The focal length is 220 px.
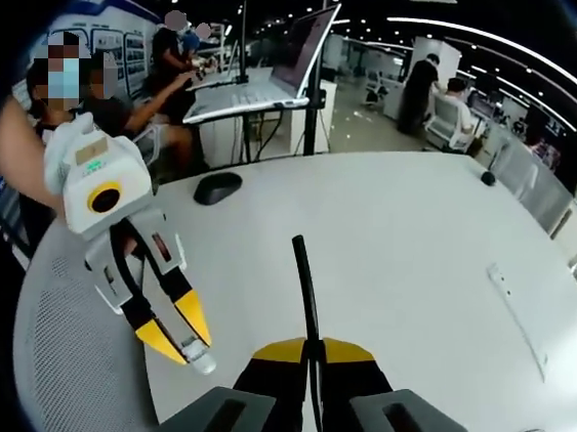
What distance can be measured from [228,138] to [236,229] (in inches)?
52.53

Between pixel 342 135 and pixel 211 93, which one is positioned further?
pixel 342 135

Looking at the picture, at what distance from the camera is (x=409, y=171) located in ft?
1.684

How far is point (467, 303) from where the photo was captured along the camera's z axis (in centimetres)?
23.3

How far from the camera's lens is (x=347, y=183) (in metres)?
0.445

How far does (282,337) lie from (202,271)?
0.142 metres

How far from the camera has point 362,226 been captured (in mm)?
352

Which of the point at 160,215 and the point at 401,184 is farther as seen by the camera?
the point at 401,184

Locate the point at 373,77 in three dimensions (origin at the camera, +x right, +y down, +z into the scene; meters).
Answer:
(1.493, -2.627, 3.214)

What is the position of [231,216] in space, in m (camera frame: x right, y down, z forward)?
(-0.098, 0.000, 0.363)

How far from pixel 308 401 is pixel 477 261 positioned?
0.383 m

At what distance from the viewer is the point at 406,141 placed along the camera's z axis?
8.466 ft

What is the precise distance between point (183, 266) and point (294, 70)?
18.43 inches

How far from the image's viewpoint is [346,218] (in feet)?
1.201

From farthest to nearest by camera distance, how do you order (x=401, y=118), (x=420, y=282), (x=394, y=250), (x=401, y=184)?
(x=401, y=118) → (x=401, y=184) → (x=394, y=250) → (x=420, y=282)

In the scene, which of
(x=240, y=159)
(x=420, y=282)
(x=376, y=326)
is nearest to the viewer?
(x=376, y=326)

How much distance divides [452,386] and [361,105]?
14.518 ft

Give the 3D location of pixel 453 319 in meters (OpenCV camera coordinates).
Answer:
(0.235, 0.146, 0.218)

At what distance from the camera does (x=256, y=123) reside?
7.588ft

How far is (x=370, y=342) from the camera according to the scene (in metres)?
0.210

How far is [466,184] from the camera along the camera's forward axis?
1.661 feet

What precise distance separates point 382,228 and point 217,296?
28.3 cm
